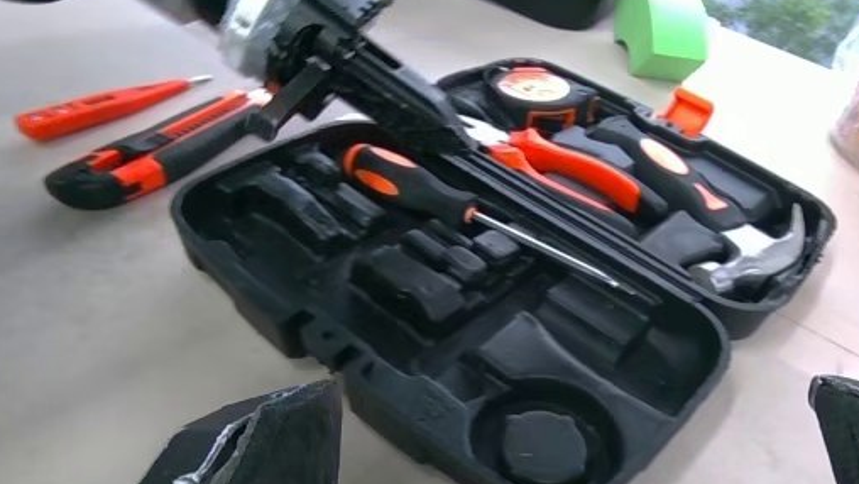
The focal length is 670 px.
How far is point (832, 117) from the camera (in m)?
0.527
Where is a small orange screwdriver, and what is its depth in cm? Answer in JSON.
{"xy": [107, 105], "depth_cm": 37.7}
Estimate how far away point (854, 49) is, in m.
0.490
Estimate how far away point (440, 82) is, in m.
0.412
